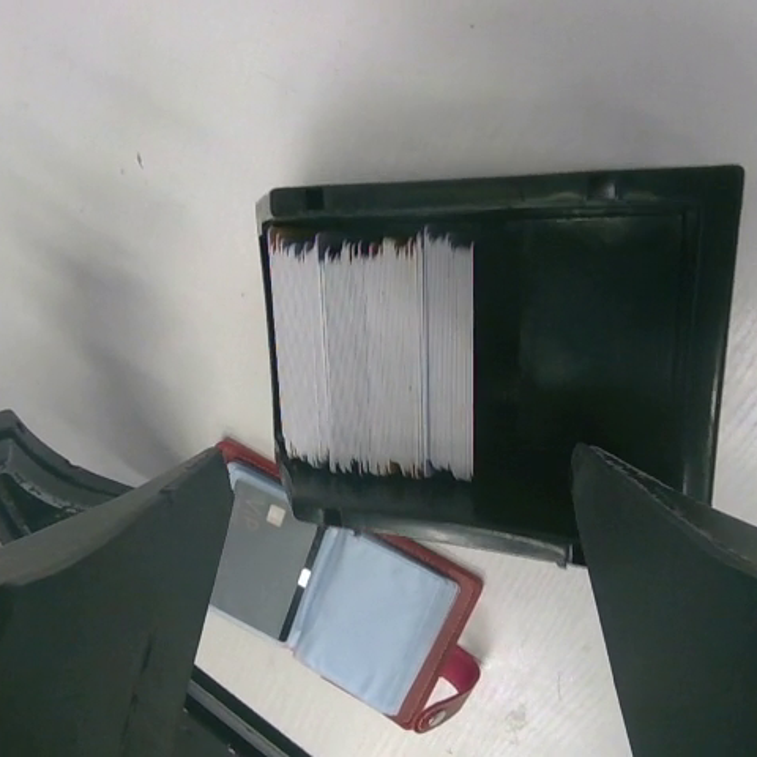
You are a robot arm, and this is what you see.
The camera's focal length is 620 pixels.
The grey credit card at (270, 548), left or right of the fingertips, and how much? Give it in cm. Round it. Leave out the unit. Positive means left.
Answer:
+8
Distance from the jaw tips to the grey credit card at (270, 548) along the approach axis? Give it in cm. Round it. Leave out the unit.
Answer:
6
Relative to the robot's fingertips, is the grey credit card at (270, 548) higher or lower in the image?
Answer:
lower
